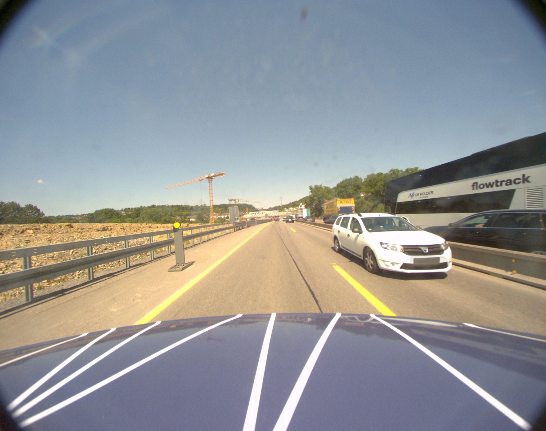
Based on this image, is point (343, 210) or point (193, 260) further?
point (343, 210)

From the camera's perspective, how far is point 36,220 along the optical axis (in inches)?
2431

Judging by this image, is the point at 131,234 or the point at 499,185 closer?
the point at 499,185

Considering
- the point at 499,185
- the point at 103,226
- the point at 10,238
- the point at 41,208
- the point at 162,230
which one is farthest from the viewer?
the point at 41,208

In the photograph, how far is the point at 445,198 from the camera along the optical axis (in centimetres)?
968

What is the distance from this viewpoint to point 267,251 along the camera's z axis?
895 cm

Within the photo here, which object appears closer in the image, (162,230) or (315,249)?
(315,249)

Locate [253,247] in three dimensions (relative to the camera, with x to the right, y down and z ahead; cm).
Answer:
(-110, 162, 1033)

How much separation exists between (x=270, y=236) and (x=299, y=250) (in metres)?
6.58

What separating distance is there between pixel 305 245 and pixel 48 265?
1220cm

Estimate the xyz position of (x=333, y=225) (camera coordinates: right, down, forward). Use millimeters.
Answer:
(2467, 331, 7933)

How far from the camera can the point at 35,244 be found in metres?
9.43

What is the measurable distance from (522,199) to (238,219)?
76.0 ft

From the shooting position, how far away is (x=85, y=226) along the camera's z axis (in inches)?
550

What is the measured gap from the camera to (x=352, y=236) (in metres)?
6.16

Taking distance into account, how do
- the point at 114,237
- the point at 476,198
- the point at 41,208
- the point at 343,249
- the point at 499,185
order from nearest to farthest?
1. the point at 343,249
2. the point at 499,185
3. the point at 476,198
4. the point at 114,237
5. the point at 41,208

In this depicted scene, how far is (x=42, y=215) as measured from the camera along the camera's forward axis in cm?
6408

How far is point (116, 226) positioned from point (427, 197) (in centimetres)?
2245

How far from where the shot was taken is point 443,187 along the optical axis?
32.1 ft

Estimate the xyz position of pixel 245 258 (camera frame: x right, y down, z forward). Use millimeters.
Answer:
(-1147, 1659, 7769)

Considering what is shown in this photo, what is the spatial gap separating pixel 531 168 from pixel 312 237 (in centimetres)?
1000

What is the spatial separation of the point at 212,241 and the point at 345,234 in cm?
1057

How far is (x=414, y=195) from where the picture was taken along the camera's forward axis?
1177 centimetres
